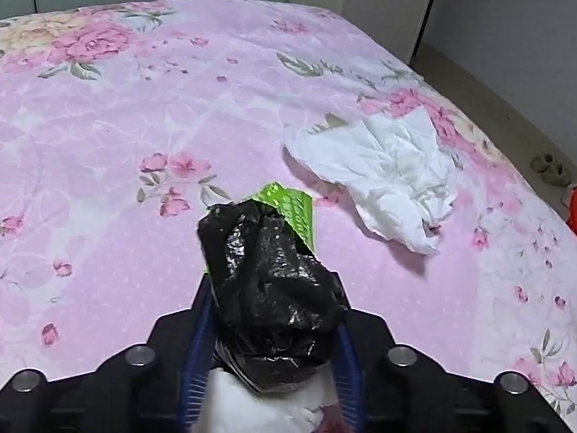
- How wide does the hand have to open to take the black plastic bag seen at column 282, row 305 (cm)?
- 3.4 cm
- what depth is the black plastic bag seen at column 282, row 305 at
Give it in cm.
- 9.4 cm
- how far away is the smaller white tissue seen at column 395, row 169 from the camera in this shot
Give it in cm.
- 20.0 cm
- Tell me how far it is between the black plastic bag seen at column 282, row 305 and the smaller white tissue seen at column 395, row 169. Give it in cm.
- 13.2 cm
